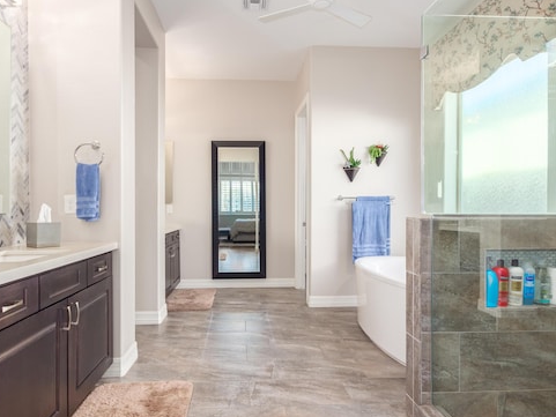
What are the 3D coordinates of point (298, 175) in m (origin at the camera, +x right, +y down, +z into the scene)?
(0.27, -0.45, 5.19)

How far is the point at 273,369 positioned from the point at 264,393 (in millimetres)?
344

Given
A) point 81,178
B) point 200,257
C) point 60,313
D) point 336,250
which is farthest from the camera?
point 200,257

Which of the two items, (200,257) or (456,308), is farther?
(200,257)

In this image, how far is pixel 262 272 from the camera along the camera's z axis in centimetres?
533

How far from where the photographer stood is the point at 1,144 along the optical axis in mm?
2113

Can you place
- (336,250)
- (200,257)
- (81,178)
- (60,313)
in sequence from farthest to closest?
(200,257) > (336,250) > (81,178) > (60,313)

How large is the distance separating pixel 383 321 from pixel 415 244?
119 centimetres

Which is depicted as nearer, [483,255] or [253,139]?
[483,255]

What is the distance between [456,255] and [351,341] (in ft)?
5.02

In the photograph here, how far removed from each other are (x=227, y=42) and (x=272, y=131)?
149 centimetres

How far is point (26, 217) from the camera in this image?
2.35 metres

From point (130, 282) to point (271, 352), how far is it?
45.9 inches

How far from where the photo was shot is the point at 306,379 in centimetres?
246

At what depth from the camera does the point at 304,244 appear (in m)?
5.20

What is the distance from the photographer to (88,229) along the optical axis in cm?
238

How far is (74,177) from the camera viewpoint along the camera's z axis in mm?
2373

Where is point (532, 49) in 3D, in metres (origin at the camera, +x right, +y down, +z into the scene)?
(1.21, -0.76, 1.88)

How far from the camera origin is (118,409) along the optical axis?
2.01 metres

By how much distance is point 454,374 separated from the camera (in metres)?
1.90

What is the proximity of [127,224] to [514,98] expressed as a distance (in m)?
2.37

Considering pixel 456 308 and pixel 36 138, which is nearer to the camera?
pixel 456 308

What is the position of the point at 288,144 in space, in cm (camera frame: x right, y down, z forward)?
(14, -89, 534)
